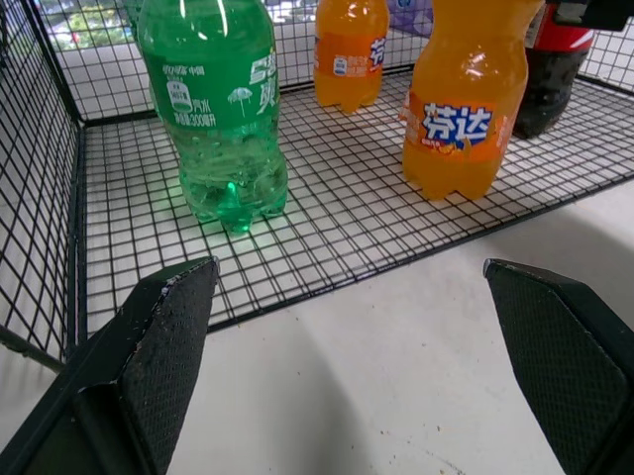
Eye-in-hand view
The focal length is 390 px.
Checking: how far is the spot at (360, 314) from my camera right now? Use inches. 7 in.
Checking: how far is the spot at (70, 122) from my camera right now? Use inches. 13 in.
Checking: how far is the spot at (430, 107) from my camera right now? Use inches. 8 in.
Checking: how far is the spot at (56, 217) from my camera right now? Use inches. 9 in.
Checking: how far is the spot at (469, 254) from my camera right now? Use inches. 8 in.
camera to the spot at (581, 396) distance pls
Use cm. 7 cm.
